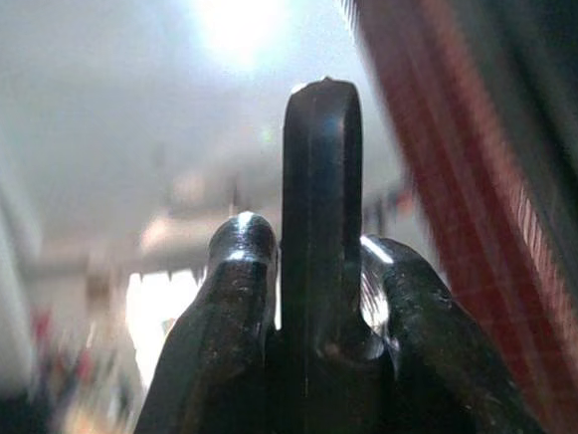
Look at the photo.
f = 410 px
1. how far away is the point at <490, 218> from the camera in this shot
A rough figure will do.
Approximately 595 mm.
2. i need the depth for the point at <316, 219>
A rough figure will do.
Approximately 69 mm.
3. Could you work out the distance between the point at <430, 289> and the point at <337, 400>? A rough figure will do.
Approximately 24 mm.
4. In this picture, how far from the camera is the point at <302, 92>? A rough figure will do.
Approximately 77 mm.
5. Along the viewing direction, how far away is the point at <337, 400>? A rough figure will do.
Approximately 64 mm.
